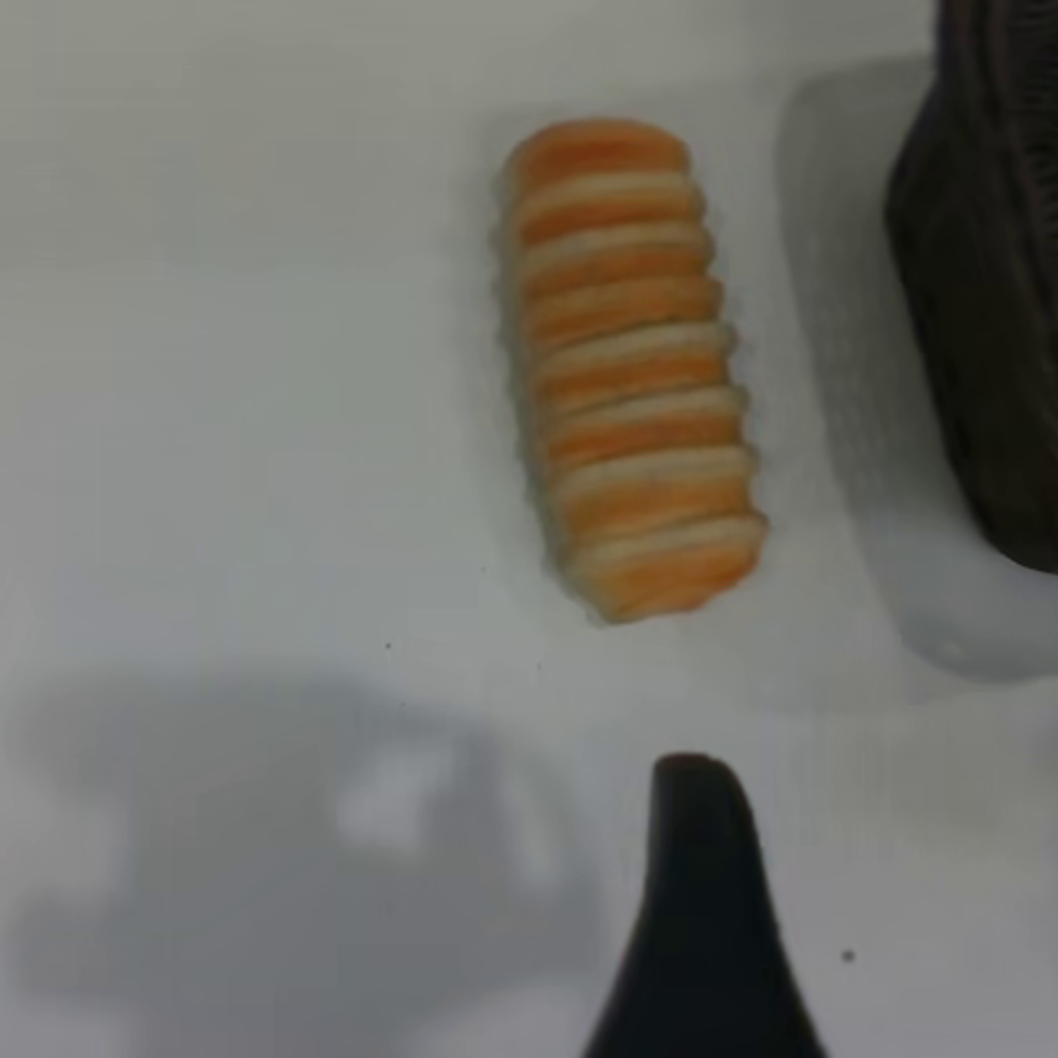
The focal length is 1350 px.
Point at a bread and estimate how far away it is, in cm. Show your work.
Location: (646, 463)
Edge pixels: (593, 121), (670, 611)
Size in pixels = √((670 - 593)² + (611 - 121)²) = 496 px
True size ≈ 14.7 cm
Distance = focal length · true size / size in pixels = 1350 · 14.7 / 496 = 40.0 cm
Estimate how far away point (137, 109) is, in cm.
41.4
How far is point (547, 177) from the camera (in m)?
0.398
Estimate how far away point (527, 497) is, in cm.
41.2
